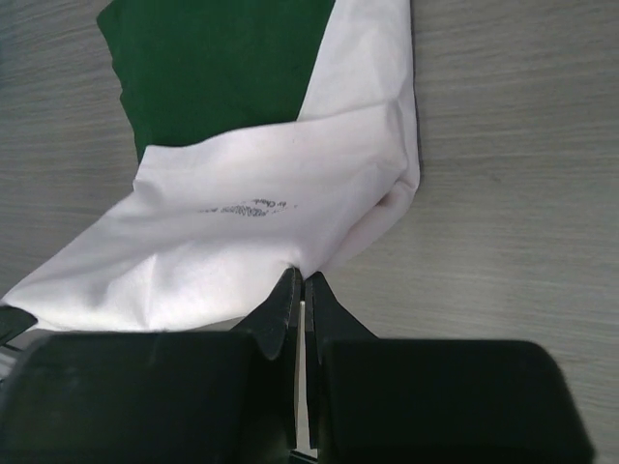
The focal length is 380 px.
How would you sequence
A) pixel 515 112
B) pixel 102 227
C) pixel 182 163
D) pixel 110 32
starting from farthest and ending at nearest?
pixel 110 32 > pixel 182 163 > pixel 102 227 > pixel 515 112

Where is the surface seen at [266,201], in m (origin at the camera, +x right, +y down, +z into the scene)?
(-0.033, -0.022, 0.281)

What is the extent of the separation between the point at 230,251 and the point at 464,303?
0.601ft

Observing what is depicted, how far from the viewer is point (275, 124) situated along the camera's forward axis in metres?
0.293

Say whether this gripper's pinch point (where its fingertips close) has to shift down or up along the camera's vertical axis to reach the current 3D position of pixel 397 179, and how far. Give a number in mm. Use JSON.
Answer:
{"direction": "up", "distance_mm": 52}

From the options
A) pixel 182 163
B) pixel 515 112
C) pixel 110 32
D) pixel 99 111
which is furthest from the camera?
pixel 99 111

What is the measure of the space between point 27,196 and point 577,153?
60.3 cm

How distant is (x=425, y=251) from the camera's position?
28.0 cm

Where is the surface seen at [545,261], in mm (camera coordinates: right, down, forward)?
(153, 20, 246)

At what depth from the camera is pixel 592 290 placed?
0.237 meters

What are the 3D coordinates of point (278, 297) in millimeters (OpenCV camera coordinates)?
(-9, 18, 106)

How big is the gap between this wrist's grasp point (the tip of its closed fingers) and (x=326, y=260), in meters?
0.012

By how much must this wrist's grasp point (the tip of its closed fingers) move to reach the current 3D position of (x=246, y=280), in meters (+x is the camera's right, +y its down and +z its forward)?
(-0.026, 0.004, 0.019)

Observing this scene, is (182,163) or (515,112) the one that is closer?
(515,112)

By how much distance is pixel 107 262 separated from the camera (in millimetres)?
243

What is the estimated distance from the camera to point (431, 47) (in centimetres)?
25.2

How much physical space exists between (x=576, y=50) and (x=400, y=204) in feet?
0.437

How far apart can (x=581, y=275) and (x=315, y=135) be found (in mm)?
199

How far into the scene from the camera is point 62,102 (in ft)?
1.414

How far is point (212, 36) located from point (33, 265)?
0.425m

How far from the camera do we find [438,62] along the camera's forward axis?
251 mm

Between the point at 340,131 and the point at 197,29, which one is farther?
the point at 197,29

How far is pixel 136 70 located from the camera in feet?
1.200

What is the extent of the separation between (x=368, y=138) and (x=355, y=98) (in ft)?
0.105

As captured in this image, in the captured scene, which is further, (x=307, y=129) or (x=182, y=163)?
(x=182, y=163)

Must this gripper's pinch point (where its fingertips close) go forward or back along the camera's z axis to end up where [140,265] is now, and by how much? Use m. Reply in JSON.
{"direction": "forward", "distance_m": 0.059}

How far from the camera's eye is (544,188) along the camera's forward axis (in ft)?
0.782
